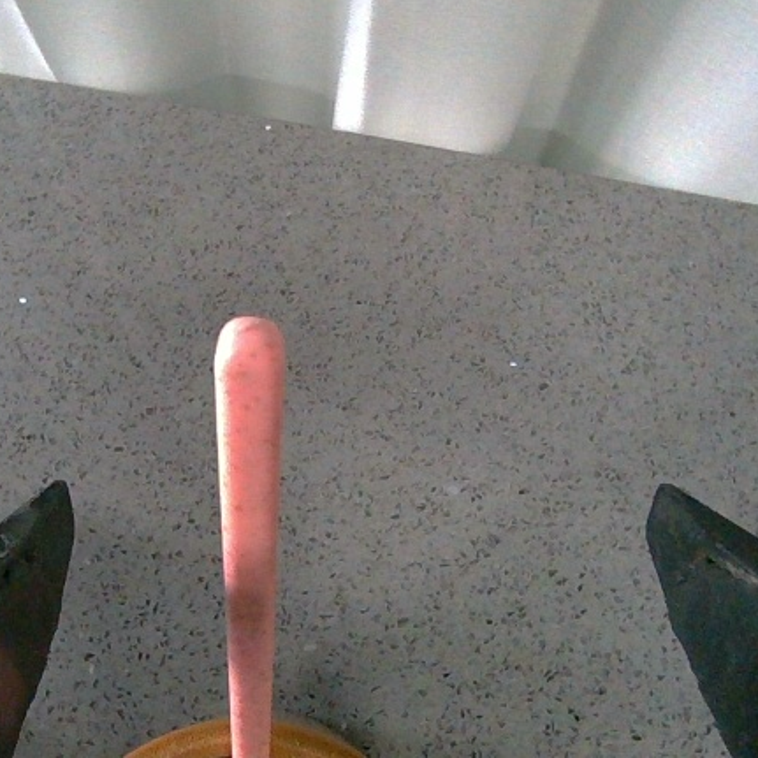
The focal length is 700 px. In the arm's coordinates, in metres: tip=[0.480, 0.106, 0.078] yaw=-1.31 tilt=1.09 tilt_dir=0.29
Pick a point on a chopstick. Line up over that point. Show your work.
Chopstick: pixel (248, 530)
Spot straight below the gripper: (332, 669)
Error right in the picture ≈ -0.012 m
Error up in the picture ≈ -0.008 m (as if seen from straight overhead; perspective puts the point's pixel above the landing spot)
Picture right, in the arm's axes = (cos(yaw), sin(yaw)) = (cos(-1.31), sin(-1.31)) = (0.258, -0.966)
Picture up, in the arm's axes = (-sin(yaw), cos(yaw)) = (0.966, 0.258)
Move = error right * picture right + error up * picture up = -0.012 * (0.258, -0.966) + (-0.008) * (0.966, 0.258) = (-0.011, 0.010) m
Goal = tip + move = (0.480, 0.106) + (-0.011, 0.010) = (0.469, 0.116) m
Length of the move = sqrt((-0.011)^2 + 0.010^2) = 0.015 m
Lined up before the move (within 0.02 m)? 0.015 < 0.02, so yes
